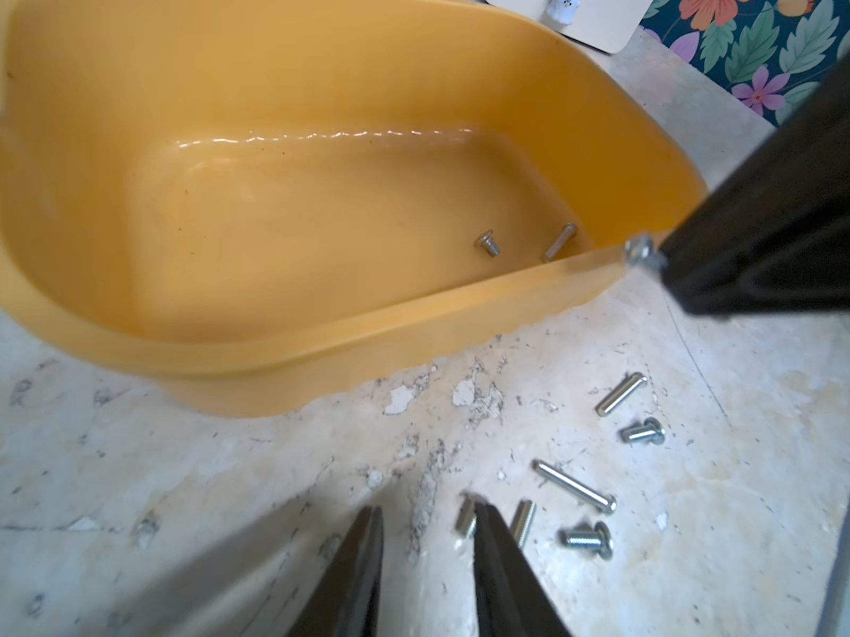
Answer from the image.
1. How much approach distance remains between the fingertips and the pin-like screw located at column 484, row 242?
12.4 centimeters forward.
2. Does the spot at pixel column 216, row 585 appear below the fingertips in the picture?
Yes.
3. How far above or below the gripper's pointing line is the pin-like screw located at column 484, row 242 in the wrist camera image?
I'd say 3.6 centimeters up.
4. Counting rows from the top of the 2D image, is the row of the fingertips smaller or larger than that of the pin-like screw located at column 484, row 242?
The row number is larger for the fingertips.
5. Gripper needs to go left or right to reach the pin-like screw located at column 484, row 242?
Right!
